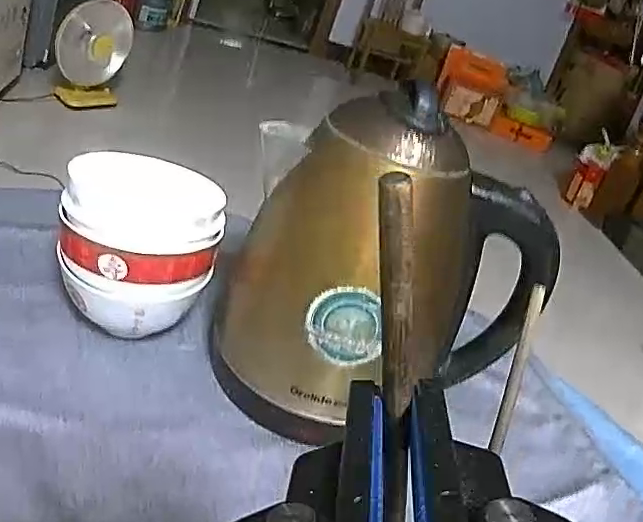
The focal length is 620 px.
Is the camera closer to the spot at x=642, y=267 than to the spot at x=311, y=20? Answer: yes
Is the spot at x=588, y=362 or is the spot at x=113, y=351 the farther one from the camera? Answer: the spot at x=588, y=362
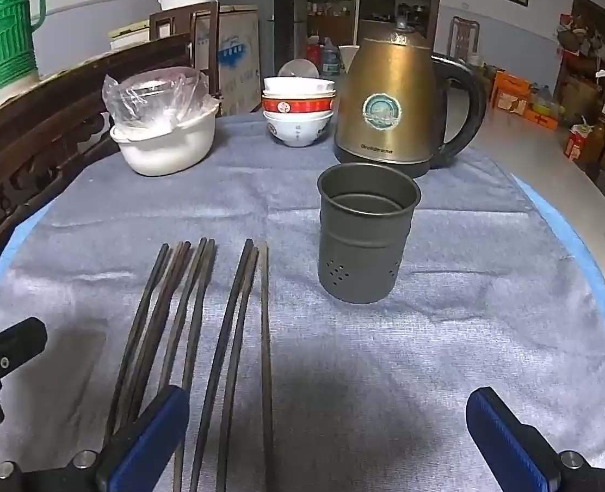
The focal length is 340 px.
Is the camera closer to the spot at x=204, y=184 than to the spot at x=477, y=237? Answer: no
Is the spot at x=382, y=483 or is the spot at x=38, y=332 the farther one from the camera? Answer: the spot at x=382, y=483
